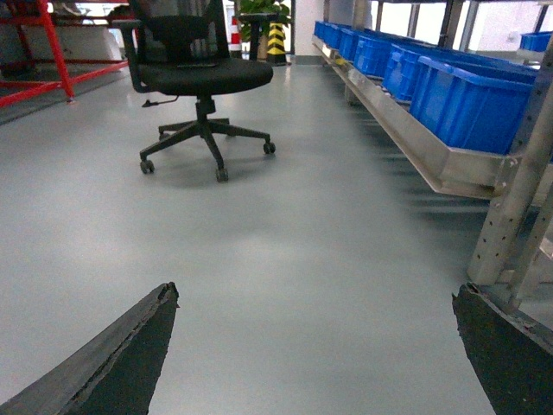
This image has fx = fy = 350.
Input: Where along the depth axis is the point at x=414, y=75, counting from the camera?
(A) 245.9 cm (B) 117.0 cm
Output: (B)
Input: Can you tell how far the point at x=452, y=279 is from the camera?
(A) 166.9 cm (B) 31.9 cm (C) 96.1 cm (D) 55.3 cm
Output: (C)
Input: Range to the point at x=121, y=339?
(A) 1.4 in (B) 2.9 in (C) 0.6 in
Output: (B)
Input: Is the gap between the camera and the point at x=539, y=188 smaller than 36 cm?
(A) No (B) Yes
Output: (A)
